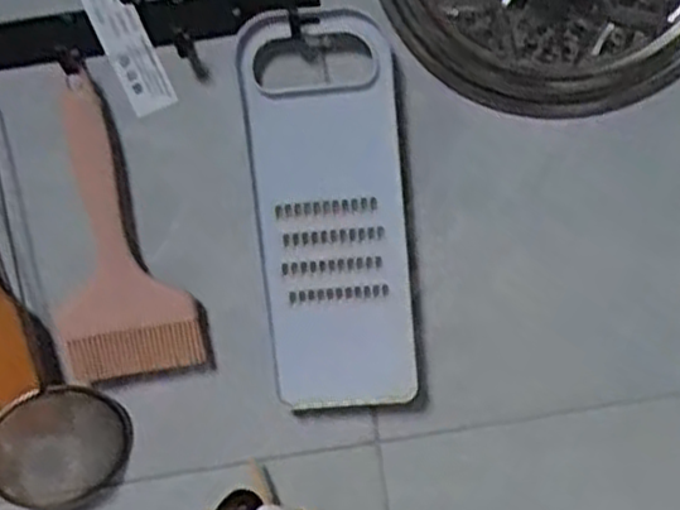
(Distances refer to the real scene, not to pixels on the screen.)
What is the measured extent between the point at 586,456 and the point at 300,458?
21.9 cm

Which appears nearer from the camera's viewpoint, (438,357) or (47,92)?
(47,92)

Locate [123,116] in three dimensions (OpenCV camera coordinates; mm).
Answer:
(-138, -88, 607)

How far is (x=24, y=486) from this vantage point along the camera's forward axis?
671mm

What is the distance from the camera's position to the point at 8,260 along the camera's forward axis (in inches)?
24.40

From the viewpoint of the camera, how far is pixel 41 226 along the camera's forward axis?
640 mm

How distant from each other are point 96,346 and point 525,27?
1.136ft

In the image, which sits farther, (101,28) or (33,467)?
(33,467)

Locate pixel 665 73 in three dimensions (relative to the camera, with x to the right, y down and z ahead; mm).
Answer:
(214, -119, 621)

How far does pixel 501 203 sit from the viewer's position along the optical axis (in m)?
0.62

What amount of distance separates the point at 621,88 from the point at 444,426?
26.7 centimetres

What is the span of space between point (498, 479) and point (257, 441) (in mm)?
186

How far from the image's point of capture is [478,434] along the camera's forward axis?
2.296ft

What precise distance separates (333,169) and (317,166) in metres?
0.01

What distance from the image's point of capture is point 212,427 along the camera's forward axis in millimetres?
683

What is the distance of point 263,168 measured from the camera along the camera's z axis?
61.2 cm

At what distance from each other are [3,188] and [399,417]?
0.31 meters

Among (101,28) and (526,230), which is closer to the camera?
(101,28)

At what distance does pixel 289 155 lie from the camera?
610mm

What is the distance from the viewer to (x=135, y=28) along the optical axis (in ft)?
1.93

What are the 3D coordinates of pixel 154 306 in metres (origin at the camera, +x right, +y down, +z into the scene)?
(-0.127, 0.035, 0.657)
